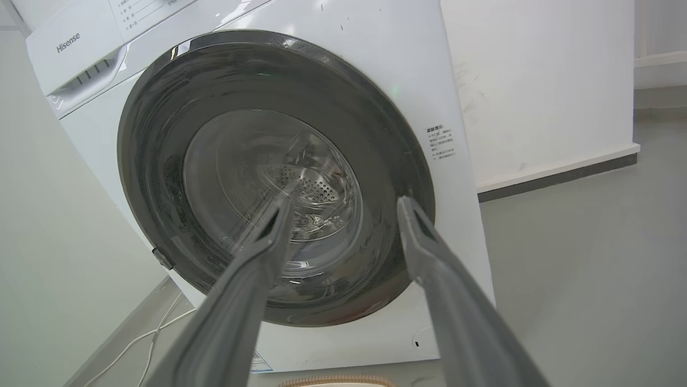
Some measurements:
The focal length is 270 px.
Operator: How much farther into the scene does the spot at pixel (x=571, y=265) lie than the spot at pixel (x=291, y=132)? Reply in plain English.
Robot: 23.9 cm more distance.
Operator: Compute the norm of the vector from the spot at pixel (x=366, y=131) to the spot at pixel (x=571, y=265). Reply in plain English.
Robot: About 68.4 cm apart.
Operator: Do you think the spot at pixel (x=451, y=116) or the spot at pixel (x=318, y=314) is closer to the camera? Reply in plain English.
Robot: The spot at pixel (x=451, y=116) is closer.
Operator: Work out whether the spot at pixel (x=366, y=131) or the spot at pixel (x=99, y=48) is the more distant one. Reply in plain English.
Robot: That would be the spot at pixel (x=99, y=48).
Operator: how far is it the spot at pixel (x=451, y=116) to the spot at pixel (x=291, y=132)
Reply in plain English.
Robot: Close to 22.7 cm.
Operator: What is the distance between the camera and the spot at pixel (x=321, y=126)? Reply in plain English.
Robot: It's 34.5 cm away.
